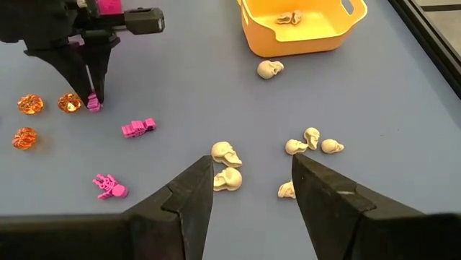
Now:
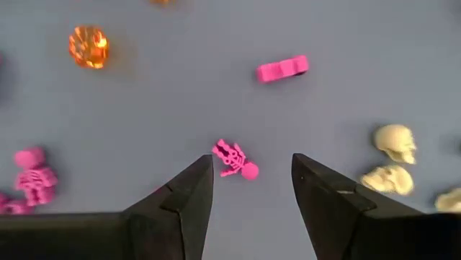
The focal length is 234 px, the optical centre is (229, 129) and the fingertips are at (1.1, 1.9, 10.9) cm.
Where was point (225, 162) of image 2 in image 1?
[100, 187]
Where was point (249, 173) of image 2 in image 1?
[117, 192]
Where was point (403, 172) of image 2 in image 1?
[232, 170]
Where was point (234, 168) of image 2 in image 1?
[107, 190]
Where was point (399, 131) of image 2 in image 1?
[218, 143]
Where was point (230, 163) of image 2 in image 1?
[104, 187]
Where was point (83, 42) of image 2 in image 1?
[20, 136]
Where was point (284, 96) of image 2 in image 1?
[144, 143]
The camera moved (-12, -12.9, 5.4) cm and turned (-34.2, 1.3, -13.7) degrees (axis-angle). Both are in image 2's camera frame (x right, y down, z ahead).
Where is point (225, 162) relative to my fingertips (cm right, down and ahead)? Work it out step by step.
Same point in image 1: (100, 187)
Lens distortion: small
Without the rotation = (100, 187) rotated by (34.2, -1.3, 13.7) degrees = (90, 6)
Shift in y = 6 - 162 = -156 px
Pixels from centre = 6 - 129 = -123 px
Depth = (focal length · move down - pixels from centre · move ahead) / shift = (234 · (-12.9) - (-123) · 5.4) / (-156) = (-3018.6 - (-664.2)) / (-156) = -2354.4 / (-156) = 15.1 cm
Right of the camera = (x - centre x) · depth / focal length = (225 - 229) · 15.1 / 234 = -0.3 cm
Down from the camera = (y - centre y) · depth / focal length = (162 - 129) · 15.1 / 234 = 2.1 cm
From the fingertips = (right, down, depth) - fingertips = (-0.3, 2.1, 15.1) - (1.1, 1.9, 10.9) = (-1.4, 0.2, 4.2) cm
Would the fingertips close on that exact spot? no
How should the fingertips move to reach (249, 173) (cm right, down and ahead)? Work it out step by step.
Same point in image 1: (117, 192)
Lens distortion: small
Without the rotation = (117, 192) rotated by (34.2, -1.3, 13.7) degrees = (109, 17)
Shift in y = 17 - 173 = -156 px
Pixels from centre = 17 - 129 = -112 px
Depth = (focal length · move down - pixels from centre · move ahead) / shift = (234 · (-12.9) - (-112) · 5.4) / (-156) = (-3018.6 - (-604.8)) / (-156) = -2413.8 / (-156) = 15.5 cm
Right of the camera = (x - centre x) · depth / focal length = (249 - 229) · 15.5 / 234 = 1.3 cm
Down from the camera = (y - centre y) · depth / focal length = (173 - 129) · 15.5 / 234 = 2.9 cm
From the fingertips = (right, down, depth) - fingertips = (1.3, 2.9, 15.5) - (1.1, 1.9, 10.9) = (0.2, 1.0, 4.6) cm
Would the fingertips close on that exact spot? no
